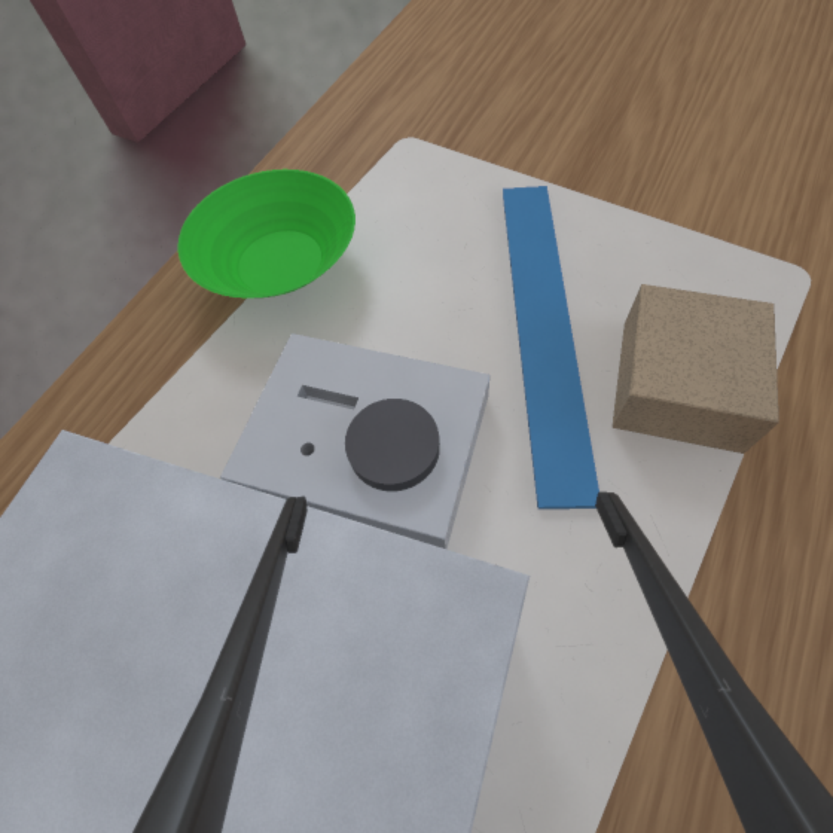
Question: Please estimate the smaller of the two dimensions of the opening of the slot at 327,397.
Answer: Approximately 0.3 inches

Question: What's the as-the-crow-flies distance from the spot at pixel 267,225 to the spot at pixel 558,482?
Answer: Approximately 11.0 inches

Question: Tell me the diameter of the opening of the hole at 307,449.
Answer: Approximately 0.3 inches

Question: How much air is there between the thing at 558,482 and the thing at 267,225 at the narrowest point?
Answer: Approximately 4.3 inches

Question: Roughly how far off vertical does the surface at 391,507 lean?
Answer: Approximately 90 degrees

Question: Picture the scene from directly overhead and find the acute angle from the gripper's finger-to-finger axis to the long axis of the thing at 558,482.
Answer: Approximately 89 degrees

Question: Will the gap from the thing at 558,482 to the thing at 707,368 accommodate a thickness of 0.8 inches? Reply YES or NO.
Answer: NO

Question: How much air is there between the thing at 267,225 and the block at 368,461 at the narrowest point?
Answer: Approximately 1.0 inches

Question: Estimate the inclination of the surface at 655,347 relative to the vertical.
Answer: Approximately 90 degrees

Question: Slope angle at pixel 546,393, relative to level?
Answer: Approximately 0 degrees

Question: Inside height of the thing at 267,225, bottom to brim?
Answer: Approximately 1.2 inches

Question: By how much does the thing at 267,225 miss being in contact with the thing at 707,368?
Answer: Approximately 7.1 inches

